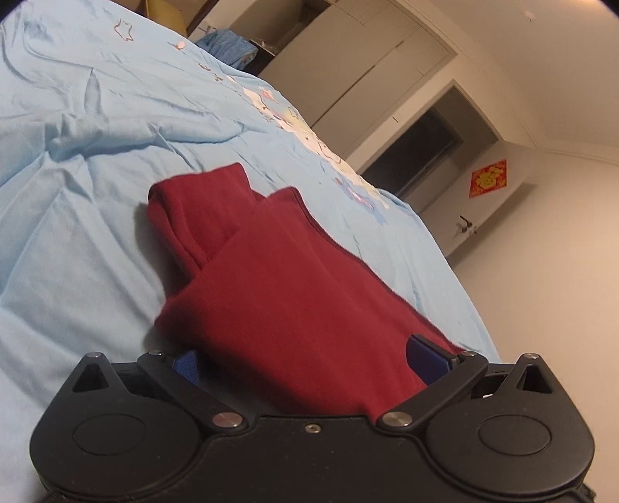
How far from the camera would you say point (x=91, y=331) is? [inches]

3.7 in.

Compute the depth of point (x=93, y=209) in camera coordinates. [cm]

12.4 cm.

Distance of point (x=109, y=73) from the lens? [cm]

22.5 cm.

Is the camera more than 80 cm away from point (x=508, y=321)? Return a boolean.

True

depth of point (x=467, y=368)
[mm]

82 mm.

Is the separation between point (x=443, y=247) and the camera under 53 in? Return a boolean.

False

